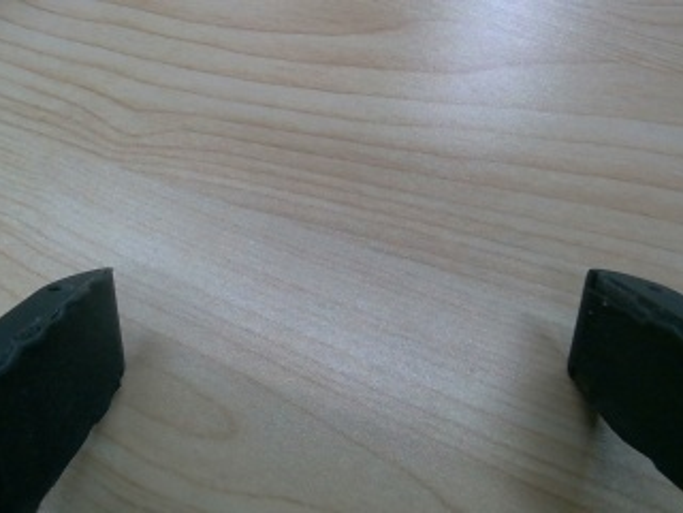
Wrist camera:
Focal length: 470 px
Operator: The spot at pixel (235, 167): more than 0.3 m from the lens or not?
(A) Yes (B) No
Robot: B
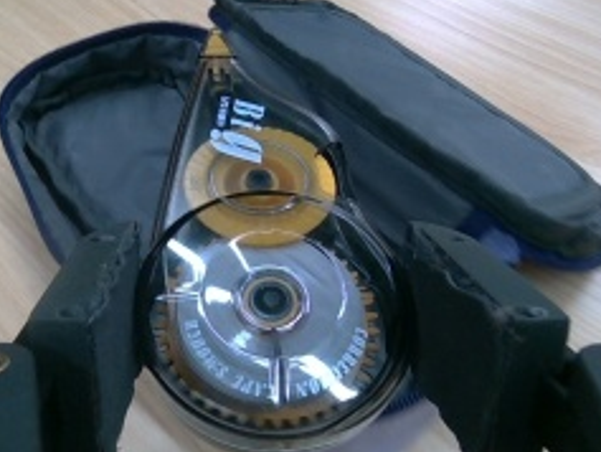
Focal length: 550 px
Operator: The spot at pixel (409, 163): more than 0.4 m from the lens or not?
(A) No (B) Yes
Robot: A
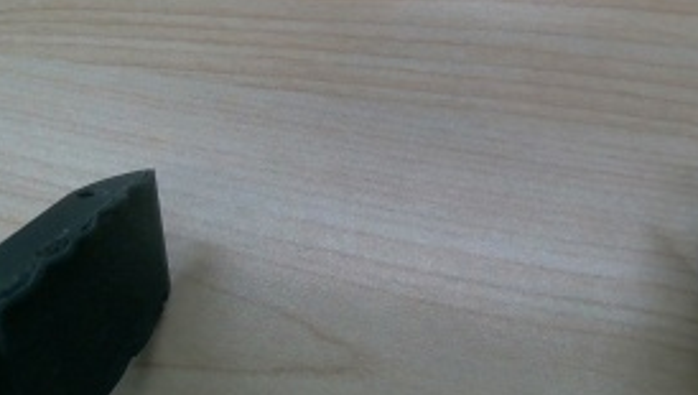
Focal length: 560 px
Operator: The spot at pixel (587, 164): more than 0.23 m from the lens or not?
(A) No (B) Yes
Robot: A
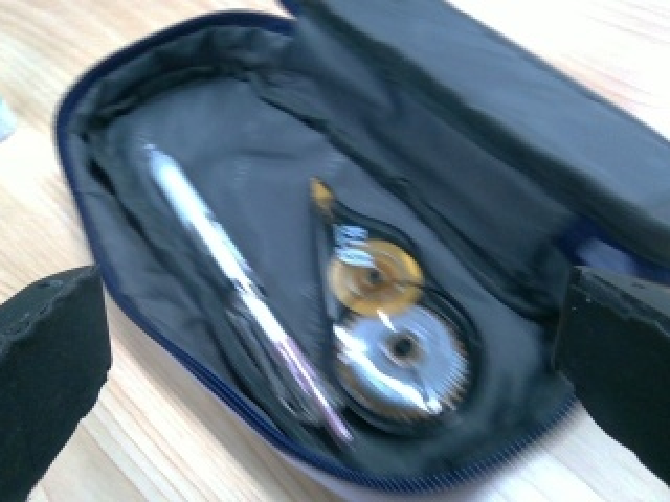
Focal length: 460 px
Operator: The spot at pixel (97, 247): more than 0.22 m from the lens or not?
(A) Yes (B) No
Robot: B
